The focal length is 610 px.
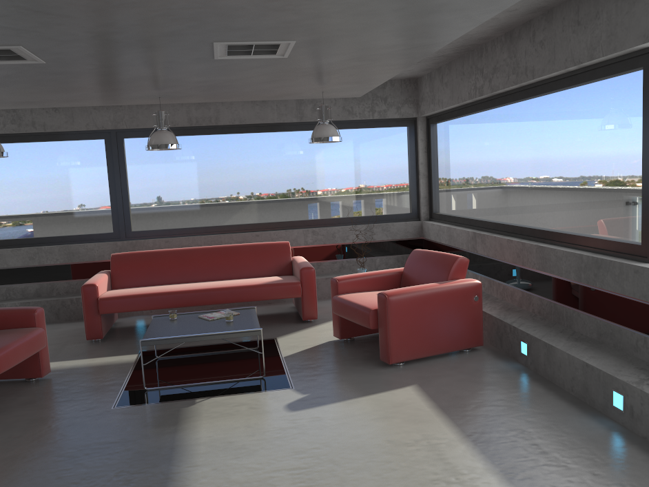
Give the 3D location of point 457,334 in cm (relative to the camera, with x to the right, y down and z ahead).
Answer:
(121, 83, 557)

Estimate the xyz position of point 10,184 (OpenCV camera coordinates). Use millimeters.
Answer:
(-4148, -783, 8090)

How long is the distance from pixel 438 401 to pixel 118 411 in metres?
2.43

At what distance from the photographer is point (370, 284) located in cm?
629

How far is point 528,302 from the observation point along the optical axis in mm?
5883

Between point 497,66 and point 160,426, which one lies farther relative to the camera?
point 497,66

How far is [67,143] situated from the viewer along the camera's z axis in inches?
321

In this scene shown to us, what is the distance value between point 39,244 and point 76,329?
1.48 meters

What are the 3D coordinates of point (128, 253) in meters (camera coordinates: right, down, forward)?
(-2.43, 0.12, 7.58)

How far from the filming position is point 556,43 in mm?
5109

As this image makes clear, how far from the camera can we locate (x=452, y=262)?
5770 millimetres

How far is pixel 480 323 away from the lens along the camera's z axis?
224 inches

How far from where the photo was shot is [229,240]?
848 centimetres

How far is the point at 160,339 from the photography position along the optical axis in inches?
200

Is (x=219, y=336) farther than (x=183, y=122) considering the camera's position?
No

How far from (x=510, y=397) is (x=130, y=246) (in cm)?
561

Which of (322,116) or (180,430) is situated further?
(322,116)

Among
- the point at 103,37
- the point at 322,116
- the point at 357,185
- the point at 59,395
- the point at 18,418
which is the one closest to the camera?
the point at 103,37

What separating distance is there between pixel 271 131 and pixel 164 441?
5.31 metres

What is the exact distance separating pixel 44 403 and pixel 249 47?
10.7 ft

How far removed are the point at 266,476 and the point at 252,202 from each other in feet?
18.1

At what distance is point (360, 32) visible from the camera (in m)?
4.08

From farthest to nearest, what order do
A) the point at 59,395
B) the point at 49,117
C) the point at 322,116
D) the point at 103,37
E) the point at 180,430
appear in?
1. the point at 49,117
2. the point at 322,116
3. the point at 59,395
4. the point at 180,430
5. the point at 103,37
